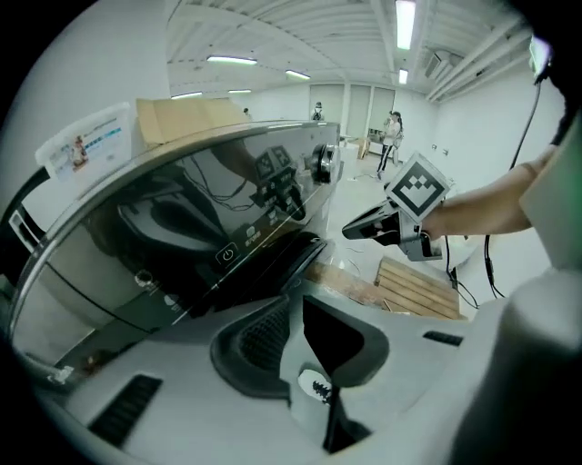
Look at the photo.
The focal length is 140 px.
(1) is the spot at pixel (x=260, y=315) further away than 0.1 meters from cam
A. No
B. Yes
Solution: A. No
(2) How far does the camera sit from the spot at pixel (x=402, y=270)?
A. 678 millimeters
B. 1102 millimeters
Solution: B. 1102 millimeters
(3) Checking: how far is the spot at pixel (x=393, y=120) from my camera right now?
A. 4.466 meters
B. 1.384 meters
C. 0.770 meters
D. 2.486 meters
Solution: D. 2.486 meters
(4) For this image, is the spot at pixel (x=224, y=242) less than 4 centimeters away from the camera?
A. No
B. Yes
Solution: A. No
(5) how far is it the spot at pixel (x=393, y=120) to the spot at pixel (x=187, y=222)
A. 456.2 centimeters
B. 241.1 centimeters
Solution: A. 456.2 centimeters
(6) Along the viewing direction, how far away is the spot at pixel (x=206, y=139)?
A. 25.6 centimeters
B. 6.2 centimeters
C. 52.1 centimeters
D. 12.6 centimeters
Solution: B. 6.2 centimeters
